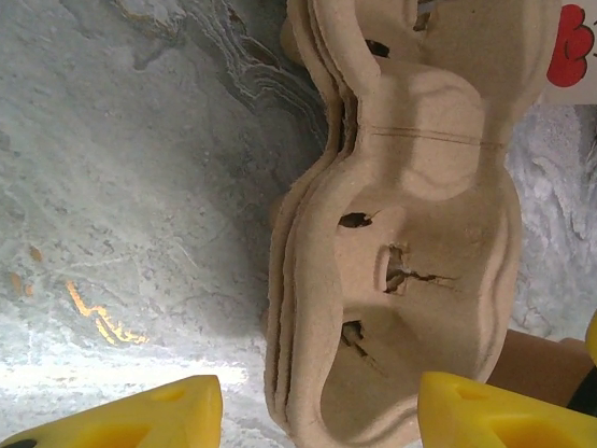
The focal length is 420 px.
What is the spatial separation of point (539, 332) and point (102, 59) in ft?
1.13

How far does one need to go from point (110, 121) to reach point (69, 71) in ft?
0.05

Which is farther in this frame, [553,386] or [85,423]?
[553,386]

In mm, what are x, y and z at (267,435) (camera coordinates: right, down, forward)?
(-14, 94, 185)

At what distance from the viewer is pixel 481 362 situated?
166 millimetres

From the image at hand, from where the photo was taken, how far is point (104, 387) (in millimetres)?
141

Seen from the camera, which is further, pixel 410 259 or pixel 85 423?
pixel 410 259

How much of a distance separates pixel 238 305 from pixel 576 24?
23.1 centimetres

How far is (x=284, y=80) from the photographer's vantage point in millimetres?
158

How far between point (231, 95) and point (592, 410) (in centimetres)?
17.7

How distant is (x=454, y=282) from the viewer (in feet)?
0.54

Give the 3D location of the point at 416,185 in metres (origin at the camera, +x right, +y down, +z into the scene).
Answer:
(0.036, -0.011, 0.127)

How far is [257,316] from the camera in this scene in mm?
170

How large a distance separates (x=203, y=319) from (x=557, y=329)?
0.32 meters

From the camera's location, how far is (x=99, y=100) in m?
0.12

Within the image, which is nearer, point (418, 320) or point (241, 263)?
point (241, 263)

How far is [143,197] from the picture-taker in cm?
13.7

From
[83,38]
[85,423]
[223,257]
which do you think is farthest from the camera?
[223,257]

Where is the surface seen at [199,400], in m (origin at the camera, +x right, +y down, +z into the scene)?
(-0.018, 0.033, 0.078)

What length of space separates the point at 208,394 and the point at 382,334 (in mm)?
115

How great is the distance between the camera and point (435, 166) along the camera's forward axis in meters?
0.13

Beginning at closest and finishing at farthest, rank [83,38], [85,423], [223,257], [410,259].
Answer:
1. [85,423]
2. [83,38]
3. [223,257]
4. [410,259]

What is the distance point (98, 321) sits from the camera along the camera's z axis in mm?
136
